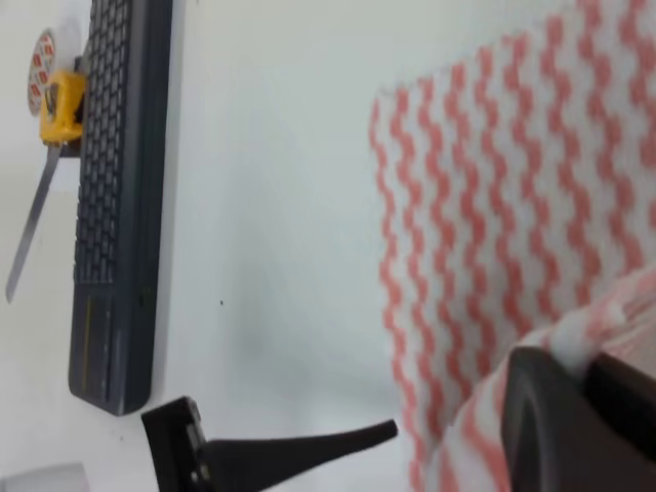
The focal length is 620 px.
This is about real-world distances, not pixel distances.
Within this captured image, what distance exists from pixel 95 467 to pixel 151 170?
0.25 meters

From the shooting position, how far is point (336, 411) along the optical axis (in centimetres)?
30.2

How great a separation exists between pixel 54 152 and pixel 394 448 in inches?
18.55

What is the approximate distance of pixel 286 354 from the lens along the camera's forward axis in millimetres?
332

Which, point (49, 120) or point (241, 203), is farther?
point (49, 120)

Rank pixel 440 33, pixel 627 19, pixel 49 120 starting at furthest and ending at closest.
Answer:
1. pixel 49 120
2. pixel 440 33
3. pixel 627 19

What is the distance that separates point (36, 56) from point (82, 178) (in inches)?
7.43

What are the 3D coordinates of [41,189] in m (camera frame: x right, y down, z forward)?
(-0.272, -0.074, 0.622)

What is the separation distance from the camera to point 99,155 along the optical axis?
484 millimetres

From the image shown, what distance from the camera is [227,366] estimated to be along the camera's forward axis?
372mm

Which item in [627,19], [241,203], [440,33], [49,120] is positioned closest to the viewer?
[627,19]

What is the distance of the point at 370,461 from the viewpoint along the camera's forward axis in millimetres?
285

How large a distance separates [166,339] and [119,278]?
5.7 centimetres

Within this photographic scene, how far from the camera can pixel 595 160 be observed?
0.21 metres

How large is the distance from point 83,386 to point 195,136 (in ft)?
0.69

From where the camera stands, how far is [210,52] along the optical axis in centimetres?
40.5

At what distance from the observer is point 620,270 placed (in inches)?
8.21

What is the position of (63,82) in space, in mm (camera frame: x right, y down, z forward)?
(-216, -155, 536)

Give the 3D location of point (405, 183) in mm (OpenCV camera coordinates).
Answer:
(39, -35, 275)

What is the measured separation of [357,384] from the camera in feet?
0.96

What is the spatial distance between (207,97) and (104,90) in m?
0.13

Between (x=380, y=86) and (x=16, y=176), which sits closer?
(x=380, y=86)
